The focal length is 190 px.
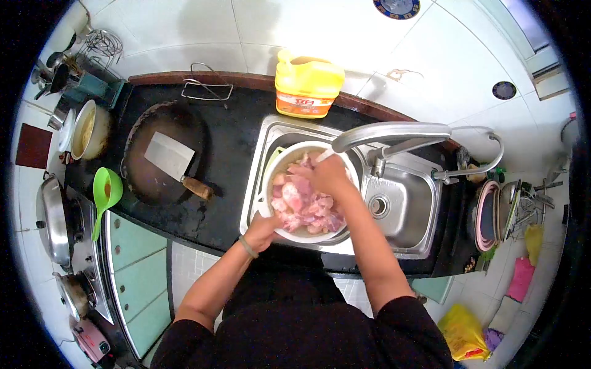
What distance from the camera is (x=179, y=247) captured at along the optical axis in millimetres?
1165

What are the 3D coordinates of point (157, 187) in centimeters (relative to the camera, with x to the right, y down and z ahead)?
(-43.3, 0.7, 47.0)

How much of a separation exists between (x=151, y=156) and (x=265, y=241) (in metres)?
0.45

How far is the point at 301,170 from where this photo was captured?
1.432 ft

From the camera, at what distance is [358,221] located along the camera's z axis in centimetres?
32.7

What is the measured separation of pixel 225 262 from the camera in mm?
331

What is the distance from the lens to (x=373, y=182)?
0.74 meters

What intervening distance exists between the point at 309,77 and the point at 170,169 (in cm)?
44.8

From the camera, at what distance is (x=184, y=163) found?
0.46m

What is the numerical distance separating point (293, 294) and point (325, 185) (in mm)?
428

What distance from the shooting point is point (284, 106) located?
47.0 centimetres

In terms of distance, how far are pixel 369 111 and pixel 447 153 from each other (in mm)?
373

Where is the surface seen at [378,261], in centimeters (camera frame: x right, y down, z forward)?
(14.5, 13.6, 29.4)

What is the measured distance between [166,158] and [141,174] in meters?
0.13

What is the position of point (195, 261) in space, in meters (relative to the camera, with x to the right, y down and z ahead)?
(-0.763, 0.573, 1.187)

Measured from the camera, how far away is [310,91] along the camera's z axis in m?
0.38

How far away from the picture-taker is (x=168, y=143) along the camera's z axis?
45.8 centimetres
